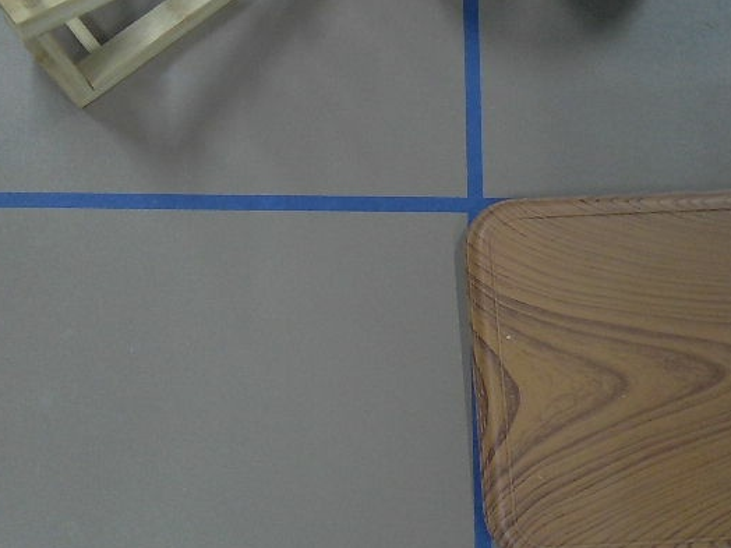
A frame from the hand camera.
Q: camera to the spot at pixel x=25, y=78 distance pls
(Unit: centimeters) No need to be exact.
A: Along the camera's viewing axis, the spot at pixel x=25, y=78 is 40 centimeters out.
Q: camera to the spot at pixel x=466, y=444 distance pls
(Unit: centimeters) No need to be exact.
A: Along the camera's viewing axis, the spot at pixel x=466, y=444 is 38 centimeters out.
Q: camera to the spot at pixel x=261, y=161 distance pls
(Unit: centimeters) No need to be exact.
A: Along the camera's viewing axis, the spot at pixel x=261, y=161 is 40 centimeters out.
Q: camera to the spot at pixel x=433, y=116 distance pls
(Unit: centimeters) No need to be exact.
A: Along the camera's viewing axis, the spot at pixel x=433, y=116 is 41 centimeters out.
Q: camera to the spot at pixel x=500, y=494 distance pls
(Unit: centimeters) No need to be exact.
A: Along the camera's viewing axis, the spot at pixel x=500, y=494 is 36 centimeters out.
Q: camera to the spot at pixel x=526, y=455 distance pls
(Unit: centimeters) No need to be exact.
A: Along the camera's viewing axis, the spot at pixel x=526, y=455 is 36 centimeters out.
